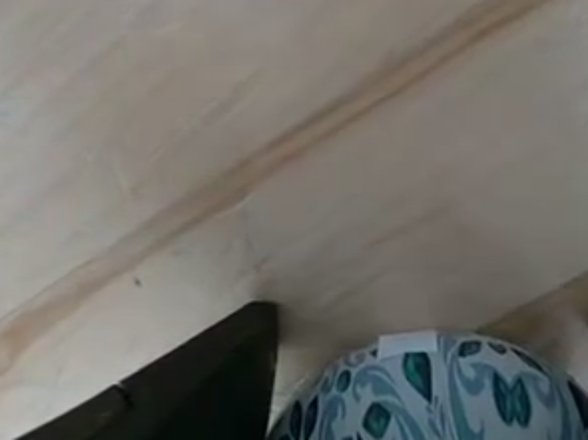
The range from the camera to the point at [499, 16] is 8.7 cm.
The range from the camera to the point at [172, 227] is 10.6 cm.
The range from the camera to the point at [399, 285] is 10.8 cm.
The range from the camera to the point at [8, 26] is 9.3 cm.
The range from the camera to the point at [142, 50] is 9.3 cm.
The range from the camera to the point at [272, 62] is 9.3 cm.
